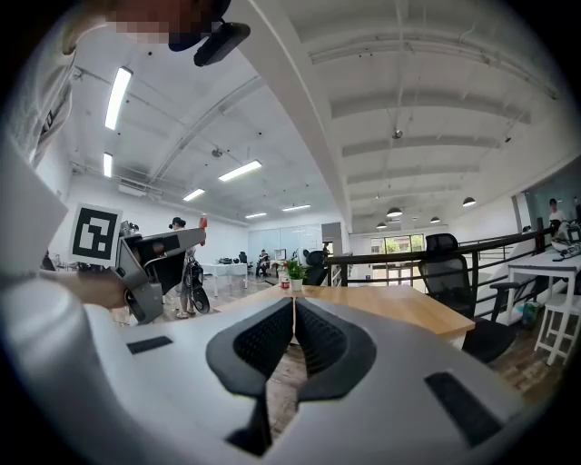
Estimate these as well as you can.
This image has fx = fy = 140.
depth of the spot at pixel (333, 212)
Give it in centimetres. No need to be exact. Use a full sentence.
The spot at pixel (333, 212) lies at roughly 624 cm from the camera.

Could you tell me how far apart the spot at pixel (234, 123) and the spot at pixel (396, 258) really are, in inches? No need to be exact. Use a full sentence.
The estimated distance from the spot at pixel (396, 258) to the spot at pixel (234, 123) is 139 in.

